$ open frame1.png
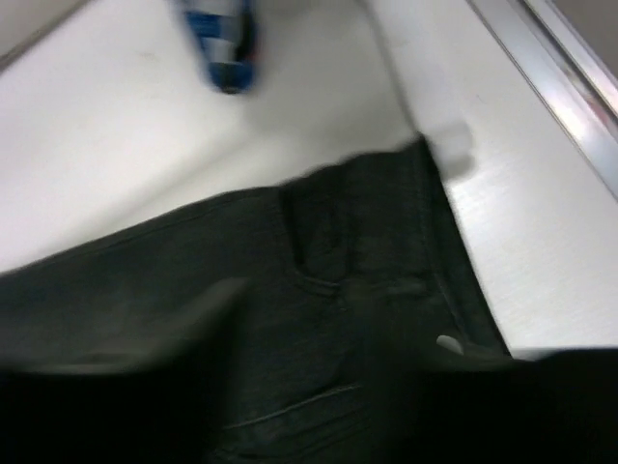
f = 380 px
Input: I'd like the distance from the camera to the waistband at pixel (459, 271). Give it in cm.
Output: roughly 24.3cm
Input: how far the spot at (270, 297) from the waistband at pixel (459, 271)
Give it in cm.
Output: roughly 13.3cm
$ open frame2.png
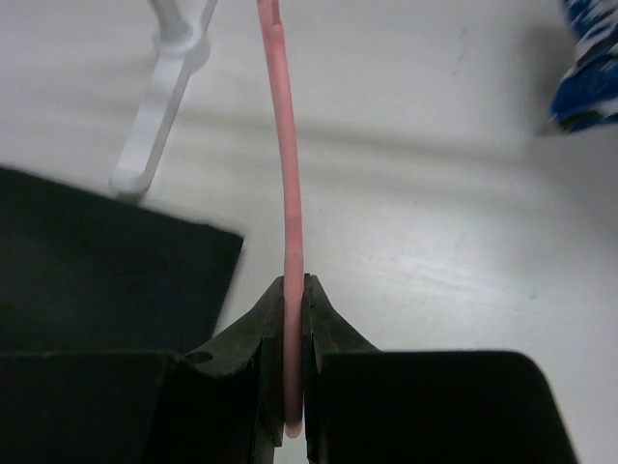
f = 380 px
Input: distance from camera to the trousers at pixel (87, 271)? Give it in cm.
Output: roughly 31.3cm
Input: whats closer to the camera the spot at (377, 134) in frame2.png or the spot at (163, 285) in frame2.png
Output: the spot at (163, 285) in frame2.png
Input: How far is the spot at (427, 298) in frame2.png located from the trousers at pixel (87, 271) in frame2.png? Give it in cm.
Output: roughly 28.2cm
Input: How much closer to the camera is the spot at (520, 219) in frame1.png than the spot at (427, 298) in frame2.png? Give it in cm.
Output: 7.7cm
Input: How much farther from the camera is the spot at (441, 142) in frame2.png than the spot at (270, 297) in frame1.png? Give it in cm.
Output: 7.7cm
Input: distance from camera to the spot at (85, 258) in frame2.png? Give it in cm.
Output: roughly 31.8cm
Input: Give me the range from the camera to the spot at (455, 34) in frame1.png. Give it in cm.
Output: roughly 27.7cm
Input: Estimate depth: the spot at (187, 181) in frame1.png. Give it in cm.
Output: roughly 34.1cm
